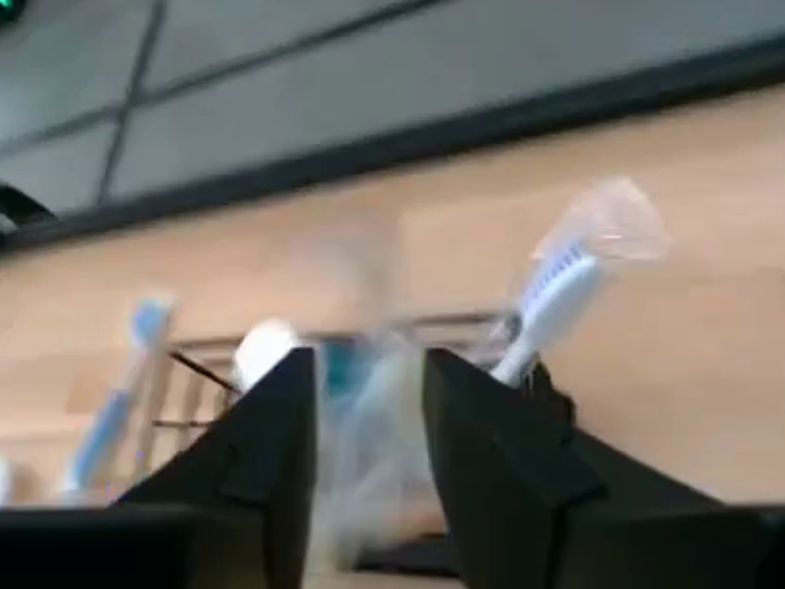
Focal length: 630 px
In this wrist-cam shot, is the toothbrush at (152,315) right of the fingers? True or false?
False
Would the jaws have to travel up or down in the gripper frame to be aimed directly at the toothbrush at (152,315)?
Down
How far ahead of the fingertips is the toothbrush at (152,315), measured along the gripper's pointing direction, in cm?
29.7 cm
